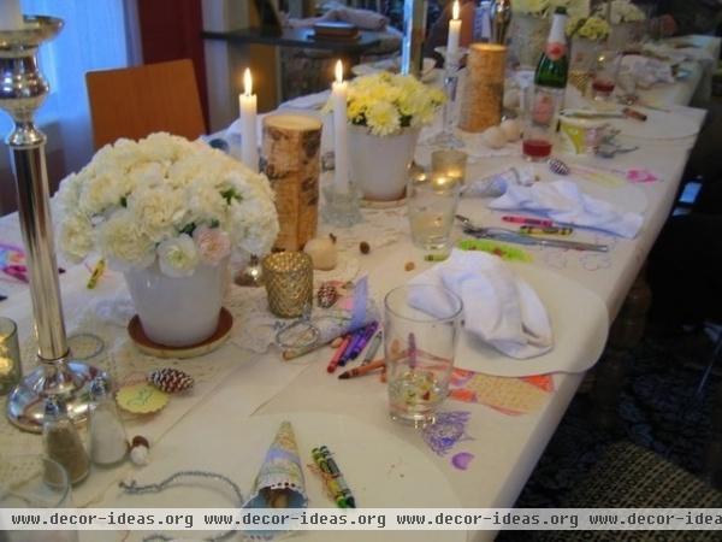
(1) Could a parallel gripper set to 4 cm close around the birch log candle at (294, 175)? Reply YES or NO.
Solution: NO.
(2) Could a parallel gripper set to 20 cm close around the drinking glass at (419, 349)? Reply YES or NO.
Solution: YES.
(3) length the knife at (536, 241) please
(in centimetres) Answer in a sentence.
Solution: Tip to tip, the knife at (536, 241) measures about 20 cm.
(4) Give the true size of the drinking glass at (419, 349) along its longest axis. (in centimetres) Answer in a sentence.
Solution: Lengthwise, the drinking glass at (419, 349) comes in at around 15 cm.
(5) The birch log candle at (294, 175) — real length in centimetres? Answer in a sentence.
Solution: Along its longest axis, the birch log candle at (294, 175) measures 17 cm.
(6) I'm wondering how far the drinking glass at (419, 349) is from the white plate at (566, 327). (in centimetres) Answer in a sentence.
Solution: The distance from the white plate at (566, 327) to the drinking glass at (419, 349) is 22 cm.
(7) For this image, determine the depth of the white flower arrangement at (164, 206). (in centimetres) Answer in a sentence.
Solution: The distance from the camera to the white flower arrangement at (164, 206) is 114 cm.
